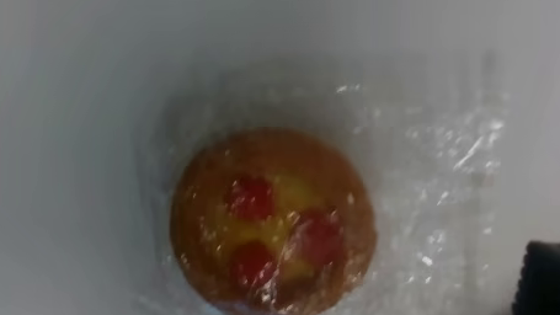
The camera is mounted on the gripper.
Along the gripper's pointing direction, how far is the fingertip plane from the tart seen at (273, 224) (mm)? Approximately 122 millimetres
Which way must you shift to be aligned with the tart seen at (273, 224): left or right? Right
